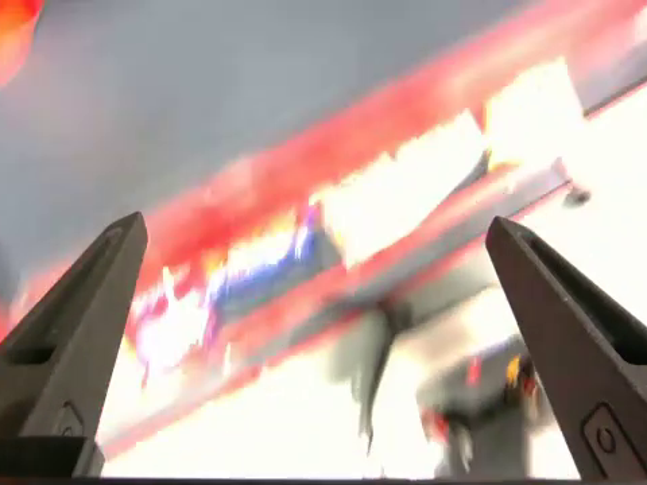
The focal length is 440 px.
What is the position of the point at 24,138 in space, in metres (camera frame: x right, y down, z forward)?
(-0.158, -0.055, 0.220)

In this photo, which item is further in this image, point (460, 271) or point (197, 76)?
point (460, 271)

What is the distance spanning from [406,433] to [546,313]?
0.847m

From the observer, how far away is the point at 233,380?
966 millimetres

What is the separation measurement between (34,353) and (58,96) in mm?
202

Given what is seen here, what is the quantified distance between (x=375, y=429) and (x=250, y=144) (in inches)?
30.93

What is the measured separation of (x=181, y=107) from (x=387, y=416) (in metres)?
0.787

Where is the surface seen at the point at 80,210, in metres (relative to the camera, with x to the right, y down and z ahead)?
(-0.120, -0.016, 0.208)

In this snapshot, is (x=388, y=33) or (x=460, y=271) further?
(x=460, y=271)

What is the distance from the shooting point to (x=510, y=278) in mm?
119

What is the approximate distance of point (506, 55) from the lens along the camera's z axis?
24.4 centimetres

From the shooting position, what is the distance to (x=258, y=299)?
1.950ft

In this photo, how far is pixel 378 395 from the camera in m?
0.878

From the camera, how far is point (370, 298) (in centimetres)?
102.1

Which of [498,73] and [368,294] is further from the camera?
[368,294]

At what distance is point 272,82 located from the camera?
0.227m

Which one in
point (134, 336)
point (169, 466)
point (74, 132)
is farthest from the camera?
point (169, 466)

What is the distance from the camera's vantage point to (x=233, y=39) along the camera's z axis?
0.773ft

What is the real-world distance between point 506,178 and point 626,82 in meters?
0.240

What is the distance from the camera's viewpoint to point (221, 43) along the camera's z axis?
235mm

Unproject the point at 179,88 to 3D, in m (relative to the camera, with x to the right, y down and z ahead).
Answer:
(-0.076, -0.081, 0.227)

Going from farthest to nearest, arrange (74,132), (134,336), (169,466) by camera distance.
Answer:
1. (169,466)
2. (134,336)
3. (74,132)
